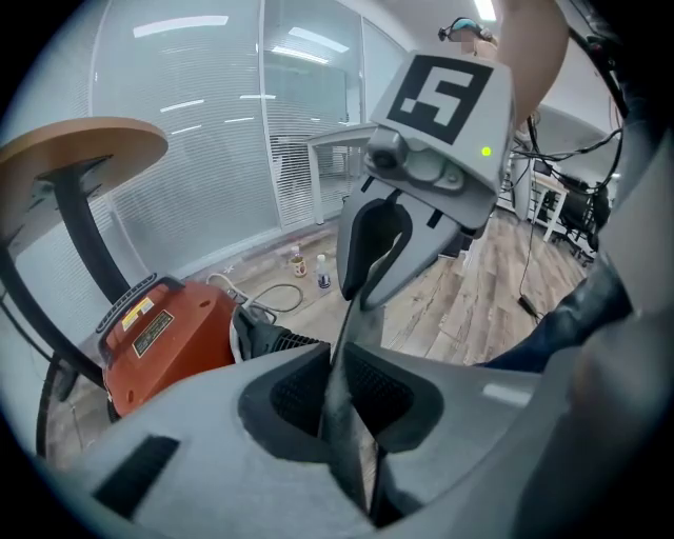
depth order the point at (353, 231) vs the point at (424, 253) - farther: The point at (353, 231)
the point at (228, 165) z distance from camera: 820 mm
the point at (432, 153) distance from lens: 92 mm
